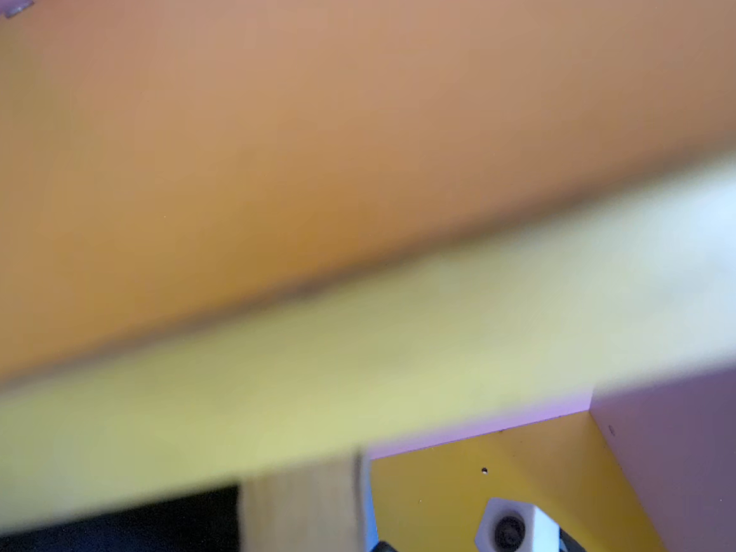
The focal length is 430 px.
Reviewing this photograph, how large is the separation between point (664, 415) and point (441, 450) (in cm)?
21.9

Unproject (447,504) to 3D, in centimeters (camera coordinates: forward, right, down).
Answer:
(47.5, 7.9, 22.5)

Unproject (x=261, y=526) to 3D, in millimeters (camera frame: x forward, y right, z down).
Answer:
(69, -18, 38)

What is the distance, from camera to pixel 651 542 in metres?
0.429

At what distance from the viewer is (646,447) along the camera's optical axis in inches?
16.01

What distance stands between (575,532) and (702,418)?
0.184 m

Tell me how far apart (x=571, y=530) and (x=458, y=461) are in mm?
112

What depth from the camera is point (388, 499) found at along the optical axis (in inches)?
19.23

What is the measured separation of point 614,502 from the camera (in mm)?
451

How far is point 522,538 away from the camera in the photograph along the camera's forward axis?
0.239m

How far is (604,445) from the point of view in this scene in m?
0.482

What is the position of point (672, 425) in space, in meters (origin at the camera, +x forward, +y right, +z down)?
(0.357, 0.219, 0.102)

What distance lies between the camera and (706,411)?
31.6 centimetres

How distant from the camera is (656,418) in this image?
376mm

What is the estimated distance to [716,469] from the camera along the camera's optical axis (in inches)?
12.67
